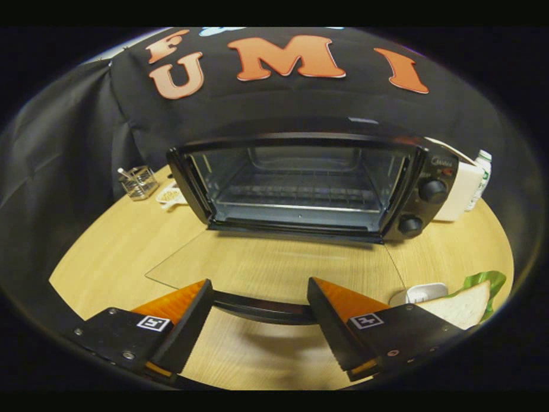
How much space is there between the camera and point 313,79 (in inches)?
18.20

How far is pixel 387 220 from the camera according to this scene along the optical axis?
0.240m

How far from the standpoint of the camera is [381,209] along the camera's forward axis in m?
0.250

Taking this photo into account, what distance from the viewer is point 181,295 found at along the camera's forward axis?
10.9 cm

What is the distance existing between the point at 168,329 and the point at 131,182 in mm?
746

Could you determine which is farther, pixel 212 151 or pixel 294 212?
pixel 294 212

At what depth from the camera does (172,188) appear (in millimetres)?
621

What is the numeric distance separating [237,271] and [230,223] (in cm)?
10.3

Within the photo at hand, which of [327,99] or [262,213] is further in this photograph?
[327,99]

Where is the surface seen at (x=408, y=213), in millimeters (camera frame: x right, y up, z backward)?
(177, -8, -213)

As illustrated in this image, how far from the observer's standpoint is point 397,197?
0.678ft

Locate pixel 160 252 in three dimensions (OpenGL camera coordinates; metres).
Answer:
(-0.251, -0.114, -0.366)

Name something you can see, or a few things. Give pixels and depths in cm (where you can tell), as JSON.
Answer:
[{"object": "bread slice", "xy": [459, 304]}, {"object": "wire rack", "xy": [297, 195]}, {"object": "dark door handle", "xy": [262, 310]}, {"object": "green wrapper", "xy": [493, 279]}, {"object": "glass door", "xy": [279, 262]}, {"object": "toaster oven", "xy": [424, 185], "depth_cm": 17.8}]

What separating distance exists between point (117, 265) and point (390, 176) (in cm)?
59.5

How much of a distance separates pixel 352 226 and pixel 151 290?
383 millimetres

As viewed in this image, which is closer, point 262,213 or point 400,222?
point 400,222

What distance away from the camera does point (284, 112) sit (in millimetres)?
584

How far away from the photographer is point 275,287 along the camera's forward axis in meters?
0.267
